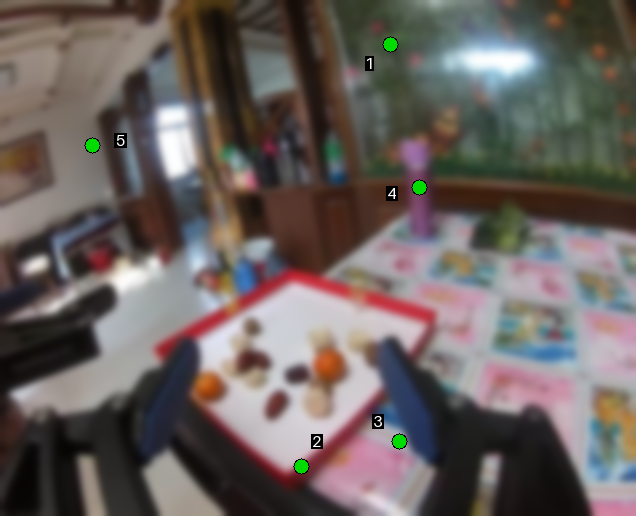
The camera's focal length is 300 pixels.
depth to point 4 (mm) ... 635
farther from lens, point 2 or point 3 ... point 3
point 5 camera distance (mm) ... 3564
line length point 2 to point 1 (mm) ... 1707
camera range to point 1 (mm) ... 1234
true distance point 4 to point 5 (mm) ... 5173
